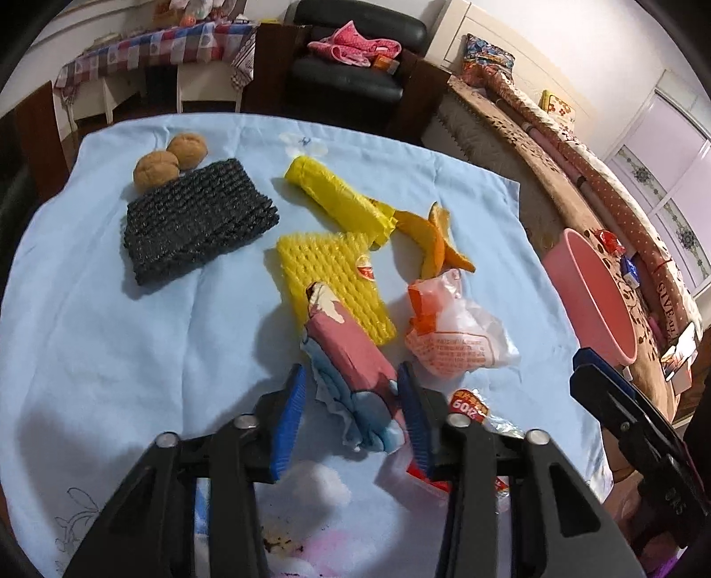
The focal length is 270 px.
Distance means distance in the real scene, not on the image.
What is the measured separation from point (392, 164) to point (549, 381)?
264mm

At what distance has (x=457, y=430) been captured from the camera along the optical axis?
7.1 centimetres

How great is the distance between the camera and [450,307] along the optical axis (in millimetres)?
143

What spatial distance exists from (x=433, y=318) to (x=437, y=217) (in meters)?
0.114

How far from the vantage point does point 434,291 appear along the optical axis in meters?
0.149

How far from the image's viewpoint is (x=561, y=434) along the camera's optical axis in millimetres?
168

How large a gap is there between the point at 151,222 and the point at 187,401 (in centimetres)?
11.4

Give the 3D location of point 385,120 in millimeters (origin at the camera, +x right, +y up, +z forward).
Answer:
(160, 897, 1137)

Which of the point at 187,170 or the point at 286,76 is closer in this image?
the point at 187,170

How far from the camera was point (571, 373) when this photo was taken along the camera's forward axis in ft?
0.669

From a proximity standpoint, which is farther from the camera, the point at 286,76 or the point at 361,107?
the point at 361,107

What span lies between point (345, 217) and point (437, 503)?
19.6 centimetres

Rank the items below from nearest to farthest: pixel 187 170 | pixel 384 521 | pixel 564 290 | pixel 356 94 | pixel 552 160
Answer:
pixel 384 521, pixel 187 170, pixel 564 290, pixel 552 160, pixel 356 94

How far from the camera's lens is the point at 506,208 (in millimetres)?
303

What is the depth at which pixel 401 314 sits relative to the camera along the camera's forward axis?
0.178 metres

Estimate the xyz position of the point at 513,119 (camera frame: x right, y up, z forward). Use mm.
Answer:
(751, 855, 905)

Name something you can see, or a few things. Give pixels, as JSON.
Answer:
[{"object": "black foam net sleeve", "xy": [198, 220]}, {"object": "yellow foam net sleeve", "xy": [333, 285]}, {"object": "light blue cloth", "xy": [111, 311]}]

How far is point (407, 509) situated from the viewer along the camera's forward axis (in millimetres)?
115
